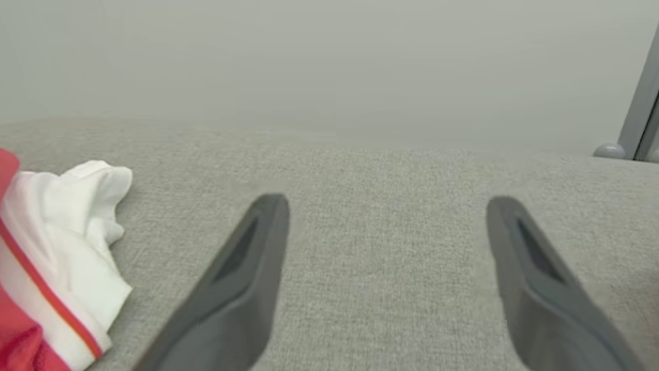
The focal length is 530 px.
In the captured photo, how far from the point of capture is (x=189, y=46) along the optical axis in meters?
0.68

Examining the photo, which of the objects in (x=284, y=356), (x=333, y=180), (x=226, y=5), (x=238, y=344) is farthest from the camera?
(x=226, y=5)

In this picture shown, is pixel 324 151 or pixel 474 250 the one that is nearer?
pixel 474 250

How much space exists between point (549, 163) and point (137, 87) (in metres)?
0.56

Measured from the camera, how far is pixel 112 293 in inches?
8.75

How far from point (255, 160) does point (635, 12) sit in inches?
18.88

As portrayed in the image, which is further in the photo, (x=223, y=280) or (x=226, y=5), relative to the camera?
(x=226, y=5)

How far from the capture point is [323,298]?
233 millimetres

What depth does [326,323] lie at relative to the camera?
8.70 inches

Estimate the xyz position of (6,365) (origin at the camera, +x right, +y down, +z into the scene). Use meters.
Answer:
(-0.112, 0.063, 0.196)

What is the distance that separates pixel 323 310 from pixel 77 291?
0.10 meters

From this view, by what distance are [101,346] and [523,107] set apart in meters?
0.56

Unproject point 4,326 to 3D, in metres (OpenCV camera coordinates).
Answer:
(-0.110, 0.048, 0.192)

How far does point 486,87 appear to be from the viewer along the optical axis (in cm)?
63.3

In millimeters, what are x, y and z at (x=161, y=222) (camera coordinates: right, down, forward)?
(-86, 20, 285)

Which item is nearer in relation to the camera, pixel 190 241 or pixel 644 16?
pixel 190 241

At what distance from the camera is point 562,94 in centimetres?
61.8

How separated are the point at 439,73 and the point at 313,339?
1.600 ft

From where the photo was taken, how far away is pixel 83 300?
0.22 m

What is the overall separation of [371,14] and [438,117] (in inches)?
6.06

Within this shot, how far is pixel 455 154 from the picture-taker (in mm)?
359

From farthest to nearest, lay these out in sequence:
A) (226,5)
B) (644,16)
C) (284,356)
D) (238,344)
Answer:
(226,5) > (644,16) > (284,356) > (238,344)

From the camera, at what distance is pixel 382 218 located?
0.28m
